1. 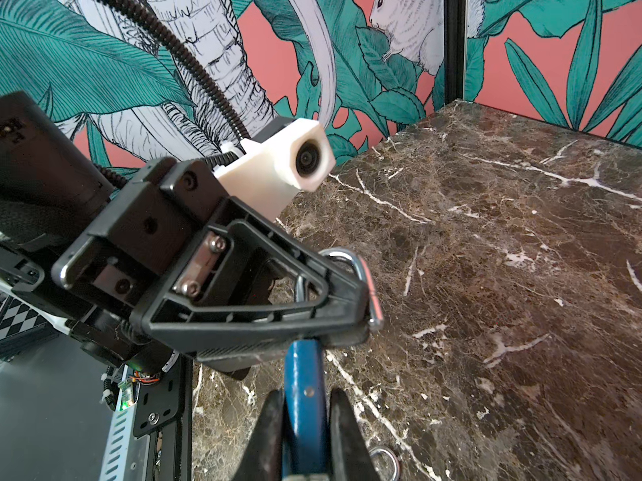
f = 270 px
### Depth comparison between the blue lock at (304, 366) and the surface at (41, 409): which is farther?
the surface at (41, 409)

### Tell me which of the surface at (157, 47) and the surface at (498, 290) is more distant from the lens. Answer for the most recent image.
the surface at (157, 47)

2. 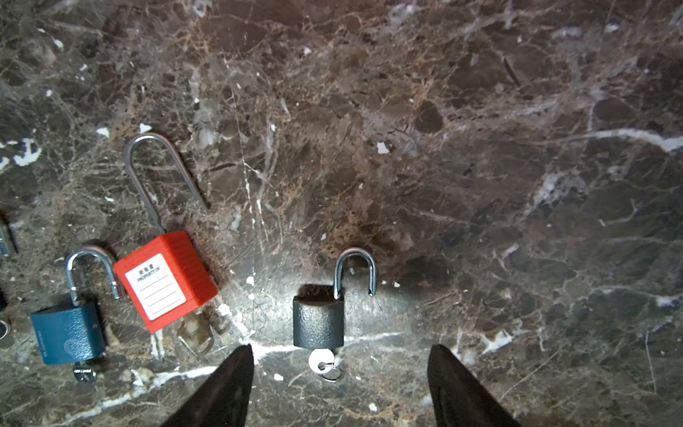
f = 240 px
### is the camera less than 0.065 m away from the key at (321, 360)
no

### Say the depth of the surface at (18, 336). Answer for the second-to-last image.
approx. 0.501 m

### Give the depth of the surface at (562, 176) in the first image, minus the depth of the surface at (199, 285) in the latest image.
0.276 m

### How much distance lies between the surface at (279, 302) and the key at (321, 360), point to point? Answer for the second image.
approx. 0.046 m

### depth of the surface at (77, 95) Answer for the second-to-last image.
approx. 0.440 m

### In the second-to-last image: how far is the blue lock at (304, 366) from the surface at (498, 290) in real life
approx. 0.330 m

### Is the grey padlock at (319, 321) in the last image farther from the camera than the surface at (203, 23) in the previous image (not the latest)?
no

